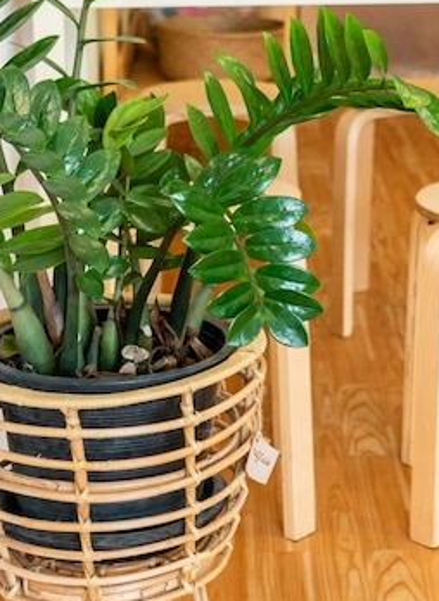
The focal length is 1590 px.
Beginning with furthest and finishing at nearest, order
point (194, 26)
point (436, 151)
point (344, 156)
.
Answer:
point (436, 151), point (194, 26), point (344, 156)

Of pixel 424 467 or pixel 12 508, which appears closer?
pixel 12 508

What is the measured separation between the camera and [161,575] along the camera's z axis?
1.57 metres

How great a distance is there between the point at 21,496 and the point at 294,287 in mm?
360

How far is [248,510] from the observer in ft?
8.20

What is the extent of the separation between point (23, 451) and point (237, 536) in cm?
87

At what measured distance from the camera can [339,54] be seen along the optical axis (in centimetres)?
160

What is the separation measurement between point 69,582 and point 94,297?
273 mm

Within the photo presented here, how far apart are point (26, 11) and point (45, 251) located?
27cm

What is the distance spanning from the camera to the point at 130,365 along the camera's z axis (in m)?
1.63

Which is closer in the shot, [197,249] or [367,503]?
[197,249]

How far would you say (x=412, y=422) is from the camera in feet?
8.29

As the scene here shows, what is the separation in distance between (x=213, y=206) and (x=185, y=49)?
239cm

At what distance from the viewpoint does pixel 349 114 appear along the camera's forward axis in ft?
10.7

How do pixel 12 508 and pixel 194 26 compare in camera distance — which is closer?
pixel 12 508

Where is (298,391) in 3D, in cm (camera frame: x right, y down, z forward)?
(12, 13, 235)

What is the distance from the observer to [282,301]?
58.8 inches

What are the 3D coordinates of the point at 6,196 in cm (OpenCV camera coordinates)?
(-20, -10, 149)

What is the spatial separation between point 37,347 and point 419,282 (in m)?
0.90

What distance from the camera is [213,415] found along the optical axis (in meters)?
1.54

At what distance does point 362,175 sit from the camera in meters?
3.47

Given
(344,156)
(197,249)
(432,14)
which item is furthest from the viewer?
(432,14)

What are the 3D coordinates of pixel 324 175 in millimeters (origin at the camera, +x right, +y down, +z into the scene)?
(310, -371, 4692)
